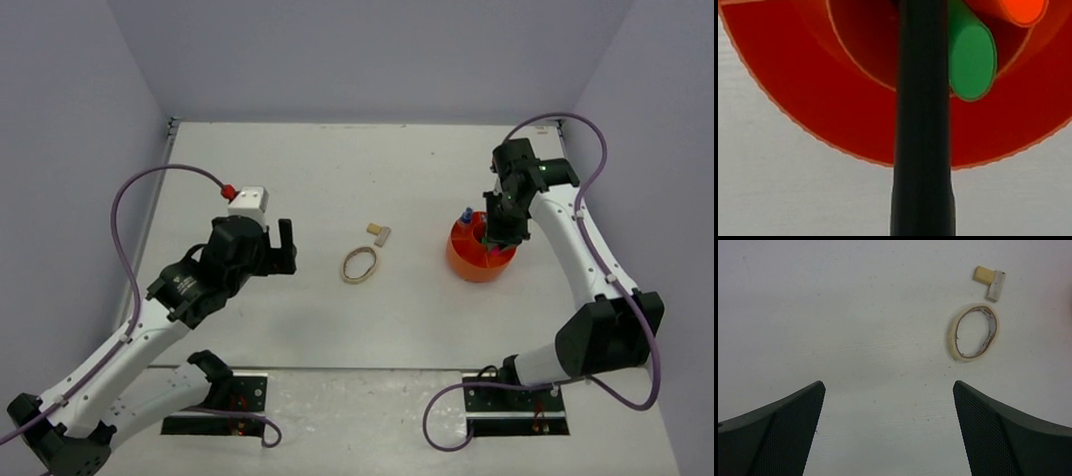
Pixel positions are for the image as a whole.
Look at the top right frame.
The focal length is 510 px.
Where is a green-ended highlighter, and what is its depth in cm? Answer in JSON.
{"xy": [972, 60], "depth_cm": 14.6}
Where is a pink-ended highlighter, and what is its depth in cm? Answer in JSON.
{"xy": [922, 158], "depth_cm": 12.2}
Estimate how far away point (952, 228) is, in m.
0.125
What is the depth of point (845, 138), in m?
0.207
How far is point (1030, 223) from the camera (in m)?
0.346
